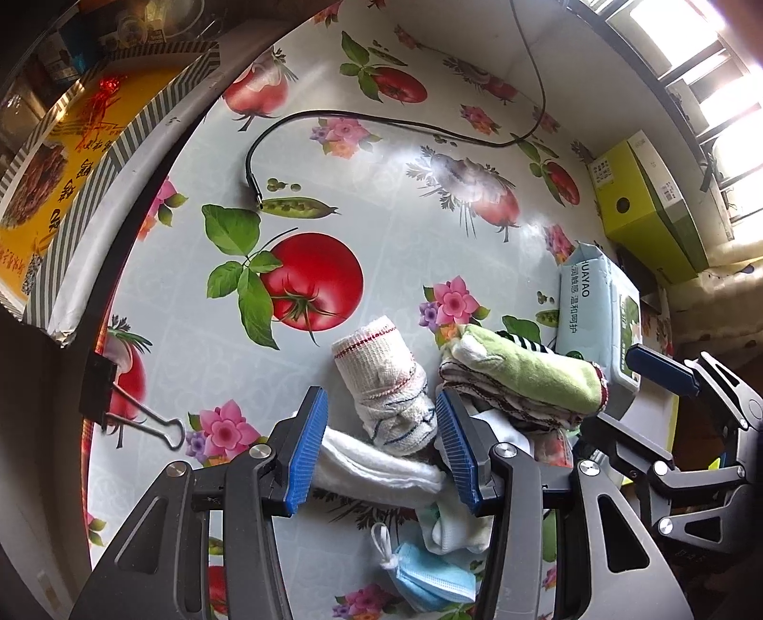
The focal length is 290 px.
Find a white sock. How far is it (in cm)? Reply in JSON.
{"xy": [382, 375], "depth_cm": 14.9}
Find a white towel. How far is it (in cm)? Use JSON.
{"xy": [351, 468], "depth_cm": 14.5}
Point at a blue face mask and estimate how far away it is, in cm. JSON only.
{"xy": [414, 571], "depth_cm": 14.9}
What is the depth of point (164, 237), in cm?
15.9
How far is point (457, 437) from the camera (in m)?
0.089
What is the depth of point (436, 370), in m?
0.204
